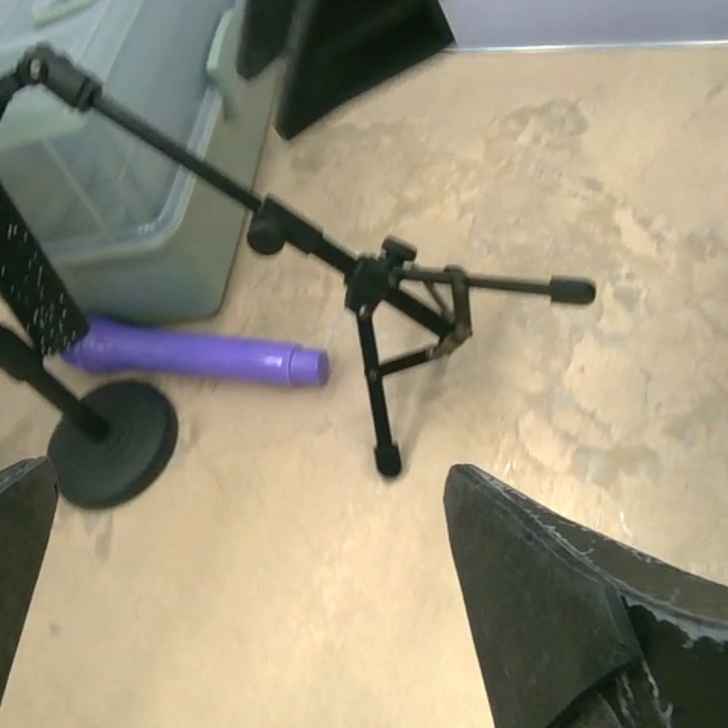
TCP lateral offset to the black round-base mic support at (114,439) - Left: 11.9 cm.
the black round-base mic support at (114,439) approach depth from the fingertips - 20.9 cm.
